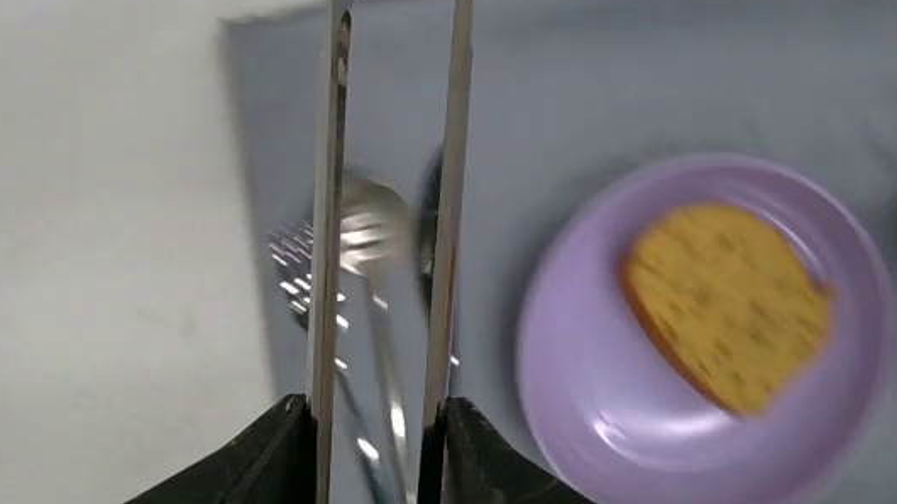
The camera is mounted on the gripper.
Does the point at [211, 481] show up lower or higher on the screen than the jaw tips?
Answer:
Lower.
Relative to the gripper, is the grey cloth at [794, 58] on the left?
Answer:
No.
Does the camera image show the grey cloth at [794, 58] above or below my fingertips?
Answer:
Above.
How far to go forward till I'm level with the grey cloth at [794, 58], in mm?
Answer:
243
